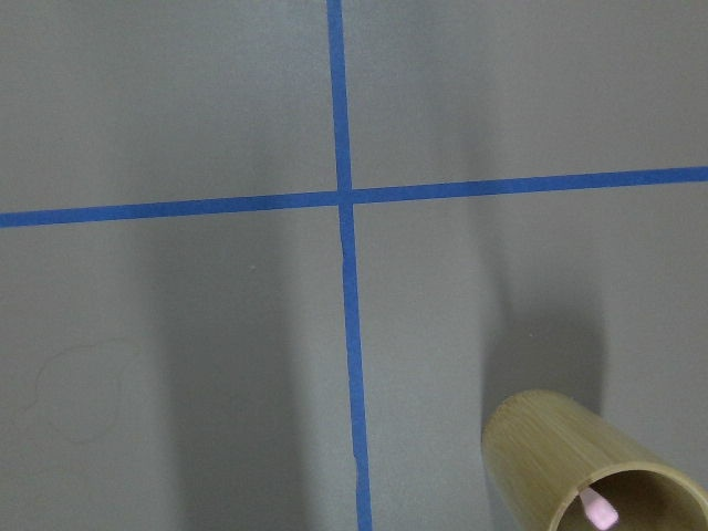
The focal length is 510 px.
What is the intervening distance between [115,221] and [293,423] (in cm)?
18.8

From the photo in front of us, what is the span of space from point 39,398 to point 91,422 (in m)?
0.041

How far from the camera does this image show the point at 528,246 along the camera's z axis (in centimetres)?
35.2

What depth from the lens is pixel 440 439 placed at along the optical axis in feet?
1.174

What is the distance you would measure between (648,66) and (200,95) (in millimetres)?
306

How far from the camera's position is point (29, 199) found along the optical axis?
1.169 ft

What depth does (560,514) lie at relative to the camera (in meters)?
0.229

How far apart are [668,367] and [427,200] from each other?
0.203m

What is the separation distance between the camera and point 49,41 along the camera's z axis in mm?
352

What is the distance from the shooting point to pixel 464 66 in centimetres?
34.8

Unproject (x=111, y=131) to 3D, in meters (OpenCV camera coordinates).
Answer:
(-0.169, -0.092, 0.354)

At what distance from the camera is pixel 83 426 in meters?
0.362

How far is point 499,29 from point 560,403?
251 millimetres

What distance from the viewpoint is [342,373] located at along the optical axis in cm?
35.8

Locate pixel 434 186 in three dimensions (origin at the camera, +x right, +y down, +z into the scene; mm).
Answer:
(54, -53, 352)

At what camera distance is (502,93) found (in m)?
0.348

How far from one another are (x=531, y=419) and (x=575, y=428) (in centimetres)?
3.3

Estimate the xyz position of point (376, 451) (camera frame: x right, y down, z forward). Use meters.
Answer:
(0.015, 0.132, 0.359)
